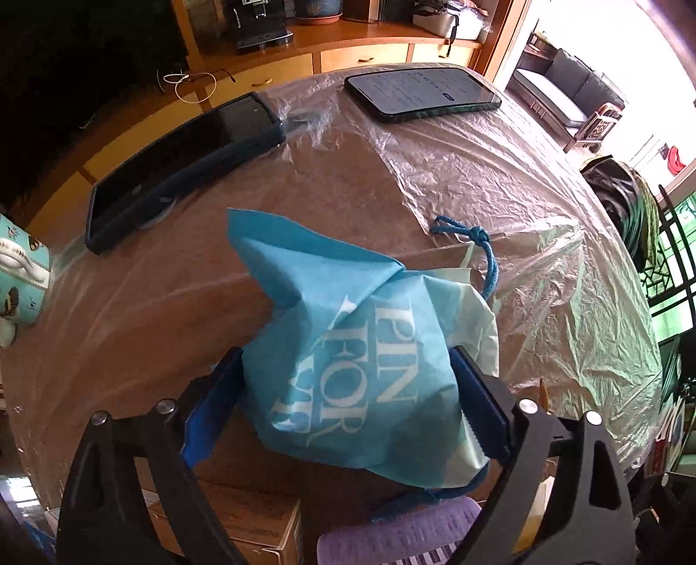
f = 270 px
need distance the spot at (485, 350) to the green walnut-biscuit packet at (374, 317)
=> Not visible
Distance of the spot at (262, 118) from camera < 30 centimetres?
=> Yes
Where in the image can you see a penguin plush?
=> Not in frame
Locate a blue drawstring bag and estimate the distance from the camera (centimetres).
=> (361, 361), 7.9 centimetres
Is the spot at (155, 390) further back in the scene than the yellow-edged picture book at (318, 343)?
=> No yellow-edged picture book in view
